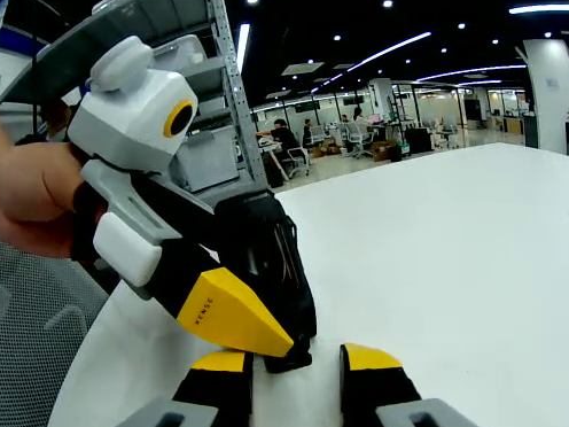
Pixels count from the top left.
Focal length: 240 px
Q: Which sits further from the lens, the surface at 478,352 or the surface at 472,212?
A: the surface at 472,212
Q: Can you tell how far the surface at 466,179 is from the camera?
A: about 33.2 centimeters
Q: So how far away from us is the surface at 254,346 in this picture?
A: about 8.8 centimeters
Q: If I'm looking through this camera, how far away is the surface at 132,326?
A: about 18.2 centimeters
